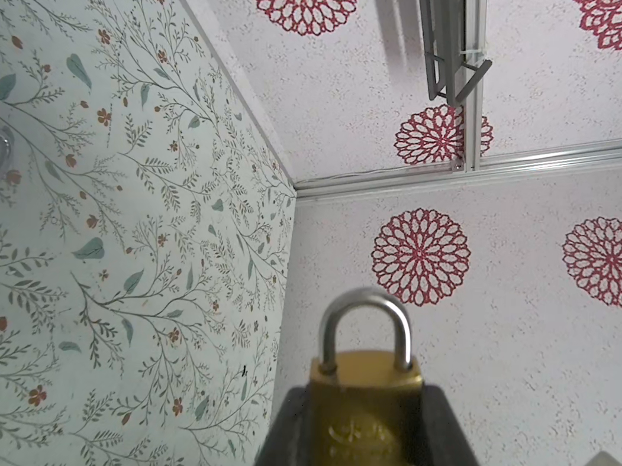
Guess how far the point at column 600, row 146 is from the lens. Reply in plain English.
Looking through the camera, the point at column 600, row 146 is about 73.0 centimeters away.
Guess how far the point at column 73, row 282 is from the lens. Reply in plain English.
Looking through the camera, the point at column 73, row 282 is about 39.2 centimeters away.
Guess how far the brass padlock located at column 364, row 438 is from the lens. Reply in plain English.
Looking through the camera, the brass padlock located at column 364, row 438 is about 8.0 centimeters away.
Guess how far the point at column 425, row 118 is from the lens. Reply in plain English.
Looking through the camera, the point at column 425, row 118 is about 75.6 centimeters away.
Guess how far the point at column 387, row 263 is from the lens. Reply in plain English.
Looking through the camera, the point at column 387, row 263 is about 84.2 centimeters away.
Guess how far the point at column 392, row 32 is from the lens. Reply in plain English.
Looking through the camera, the point at column 392, row 32 is about 60.9 centimeters away.
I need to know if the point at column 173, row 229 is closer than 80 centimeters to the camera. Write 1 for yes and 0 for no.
1
